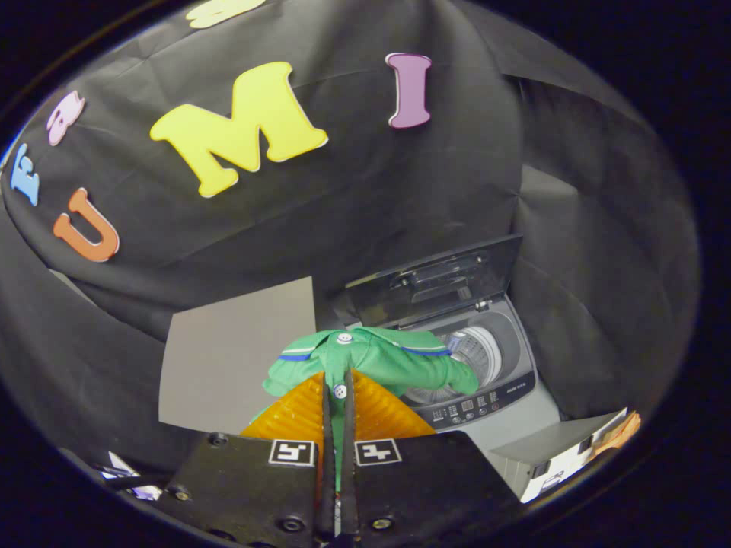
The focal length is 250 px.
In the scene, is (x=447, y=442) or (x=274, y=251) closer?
(x=447, y=442)

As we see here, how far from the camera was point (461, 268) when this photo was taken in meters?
0.428

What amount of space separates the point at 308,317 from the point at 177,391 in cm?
30.7

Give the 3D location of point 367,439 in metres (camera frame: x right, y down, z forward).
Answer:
(0.003, 0.072, 0.072)

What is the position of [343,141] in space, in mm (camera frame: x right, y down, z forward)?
(-46, -370, 514)

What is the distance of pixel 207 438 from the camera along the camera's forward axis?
0.050m

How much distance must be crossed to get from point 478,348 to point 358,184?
584mm

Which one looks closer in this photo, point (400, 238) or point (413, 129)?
point (413, 129)

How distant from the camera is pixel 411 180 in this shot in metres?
0.696

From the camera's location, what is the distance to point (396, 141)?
562 millimetres

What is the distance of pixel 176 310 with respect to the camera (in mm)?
811

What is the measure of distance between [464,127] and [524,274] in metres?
0.636

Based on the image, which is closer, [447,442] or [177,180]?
[447,442]

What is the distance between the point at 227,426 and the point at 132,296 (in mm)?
864

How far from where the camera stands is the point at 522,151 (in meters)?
0.524

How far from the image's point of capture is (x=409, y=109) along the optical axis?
18.61 inches

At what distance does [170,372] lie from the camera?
32.1 cm
